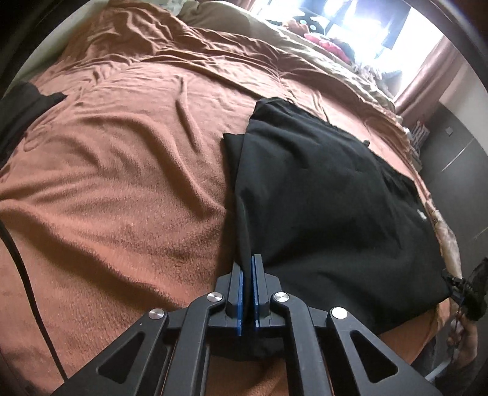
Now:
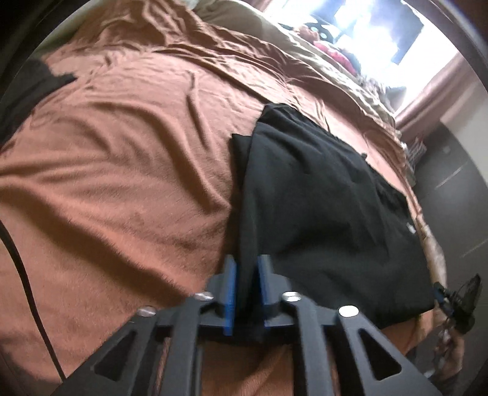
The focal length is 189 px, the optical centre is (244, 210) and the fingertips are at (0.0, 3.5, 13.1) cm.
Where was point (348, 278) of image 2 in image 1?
[357, 277]
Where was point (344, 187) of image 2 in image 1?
[347, 178]
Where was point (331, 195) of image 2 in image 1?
[332, 188]
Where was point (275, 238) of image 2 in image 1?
[272, 239]
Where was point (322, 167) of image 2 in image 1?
[321, 160]
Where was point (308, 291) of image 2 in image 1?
[307, 293]
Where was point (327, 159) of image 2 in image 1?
[326, 150]
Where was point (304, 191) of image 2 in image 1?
[301, 187]
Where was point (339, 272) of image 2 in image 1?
[347, 272]
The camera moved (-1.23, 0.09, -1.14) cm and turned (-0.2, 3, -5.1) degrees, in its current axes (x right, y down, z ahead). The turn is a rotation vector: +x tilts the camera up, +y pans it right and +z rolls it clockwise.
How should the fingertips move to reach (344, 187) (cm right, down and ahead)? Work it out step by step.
In image 1: (347, 178)
Lens distortion: too large to triangulate
Depth ~ 20.6 cm
Right of the camera ~ 12.2 cm
Down from the camera ~ -2.8 cm
From the fingertips = (right, down, depth) - fingertips = (12.2, -2.8, 20.6) - (0.0, 3.5, 13.1) = (12.2, -6.3, 7.5) cm
Is that point where the fingertips would close? no
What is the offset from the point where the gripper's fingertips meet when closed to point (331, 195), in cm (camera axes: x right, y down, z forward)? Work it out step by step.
In image 1: (332, 188)
Lens distortion: small
Without the rotation = (332, 188) rotated by (0.2, -3, 5.1) degrees = (322, 195)
Shift in x = 322 - 331 = -9 px, too small to triangulate
Depth ~ 19.2 cm
Right of the camera ~ 9.5 cm
Down from the camera ~ -1.6 cm
From the fingertips = (right, down, depth) - fingertips = (9.5, -1.6, 19.2) - (0.0, 3.5, 13.1) = (9.5, -5.1, 6.1) cm
Is that point where the fingertips would close? no
